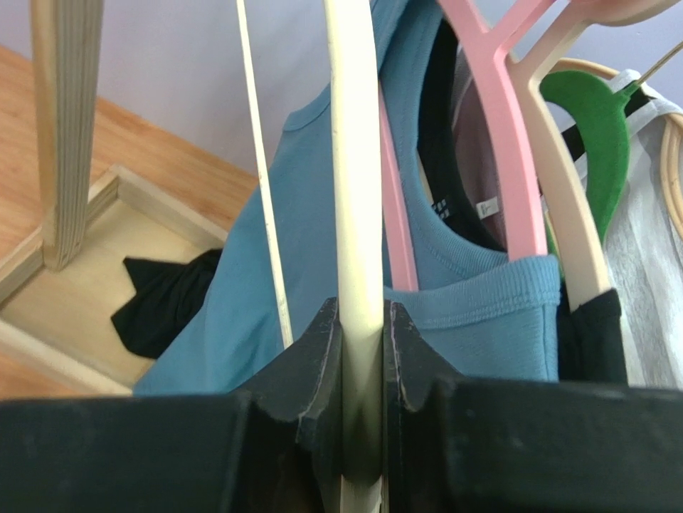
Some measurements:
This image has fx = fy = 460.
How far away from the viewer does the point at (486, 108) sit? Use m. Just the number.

0.215

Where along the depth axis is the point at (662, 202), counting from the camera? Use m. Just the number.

0.276

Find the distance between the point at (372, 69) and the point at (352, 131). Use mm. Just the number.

17

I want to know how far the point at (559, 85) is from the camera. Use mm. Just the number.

254

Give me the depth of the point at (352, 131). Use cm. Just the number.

11.0

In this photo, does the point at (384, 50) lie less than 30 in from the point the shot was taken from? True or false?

True

